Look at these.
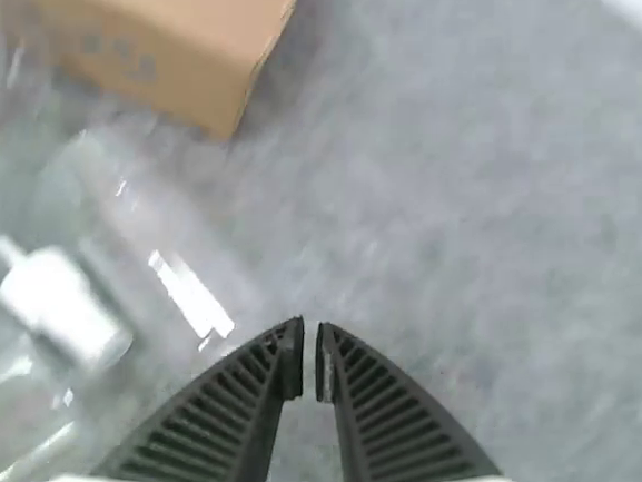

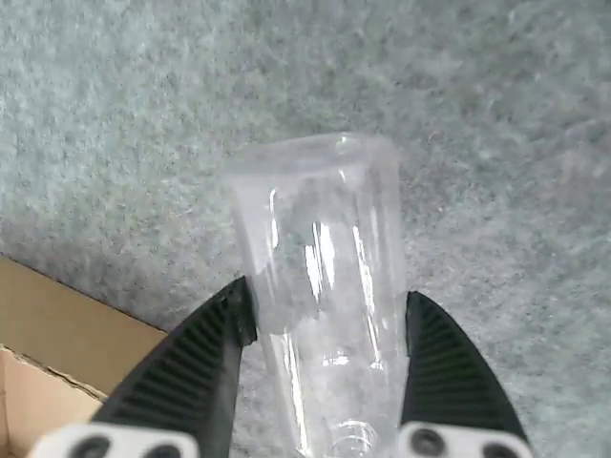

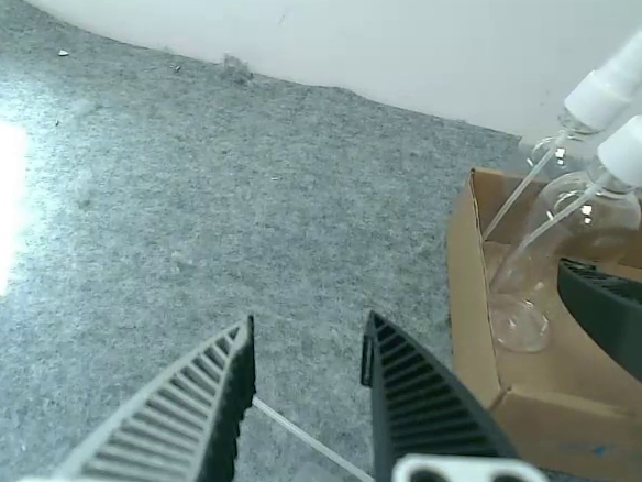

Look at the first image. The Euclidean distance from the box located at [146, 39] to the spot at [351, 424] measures 162mm.
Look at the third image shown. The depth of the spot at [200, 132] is 403mm.
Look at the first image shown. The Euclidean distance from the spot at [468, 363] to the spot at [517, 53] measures 209mm.
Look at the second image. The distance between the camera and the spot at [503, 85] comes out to 130mm.
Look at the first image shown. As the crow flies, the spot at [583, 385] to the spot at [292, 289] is 149mm.
